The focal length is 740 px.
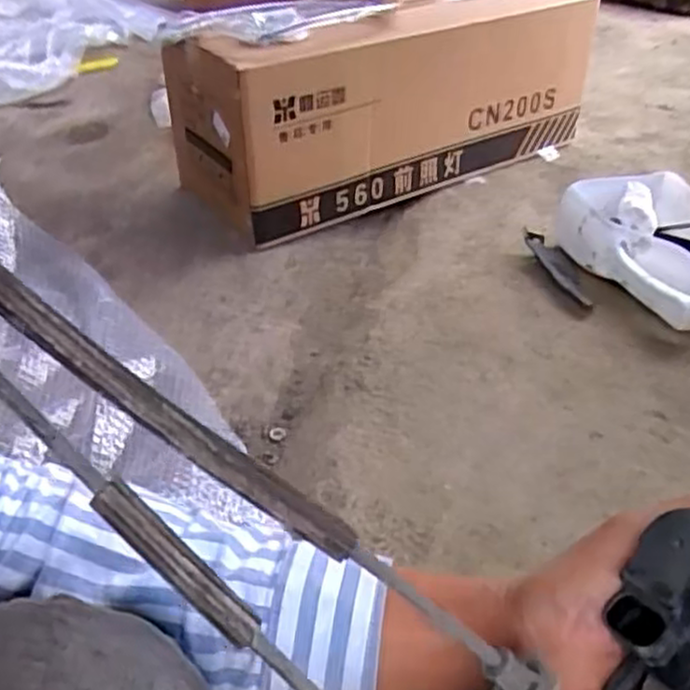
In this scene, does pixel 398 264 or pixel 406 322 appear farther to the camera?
pixel 398 264

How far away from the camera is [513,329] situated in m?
1.001

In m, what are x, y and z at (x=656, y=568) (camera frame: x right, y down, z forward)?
(0.103, 0.074, 0.244)

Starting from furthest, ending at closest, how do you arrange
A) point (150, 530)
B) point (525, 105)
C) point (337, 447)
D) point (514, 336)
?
1. point (525, 105)
2. point (514, 336)
3. point (337, 447)
4. point (150, 530)

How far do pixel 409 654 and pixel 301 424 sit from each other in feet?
2.012

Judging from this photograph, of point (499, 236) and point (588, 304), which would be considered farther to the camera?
point (499, 236)

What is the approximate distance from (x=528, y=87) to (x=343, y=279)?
524mm

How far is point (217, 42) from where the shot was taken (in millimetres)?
1011

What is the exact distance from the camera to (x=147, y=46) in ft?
6.304

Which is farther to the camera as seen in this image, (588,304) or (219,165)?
(219,165)

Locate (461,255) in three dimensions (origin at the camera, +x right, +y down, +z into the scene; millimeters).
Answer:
(184, -141, 1155)

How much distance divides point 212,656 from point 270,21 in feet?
3.090

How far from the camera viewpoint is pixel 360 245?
4.022 feet

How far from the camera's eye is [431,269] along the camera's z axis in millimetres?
1127

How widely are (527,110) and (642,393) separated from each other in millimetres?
668

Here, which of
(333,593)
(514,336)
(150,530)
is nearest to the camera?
(150,530)

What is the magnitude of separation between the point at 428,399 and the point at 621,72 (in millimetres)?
1347

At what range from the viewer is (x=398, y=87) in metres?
1.130

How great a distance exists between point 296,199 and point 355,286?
6.57 inches

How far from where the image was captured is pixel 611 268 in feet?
3.403

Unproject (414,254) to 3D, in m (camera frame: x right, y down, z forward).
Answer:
(0.110, -0.144, 1.167)

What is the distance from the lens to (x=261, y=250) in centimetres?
116.4

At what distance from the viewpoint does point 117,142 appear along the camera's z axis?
4.960 ft
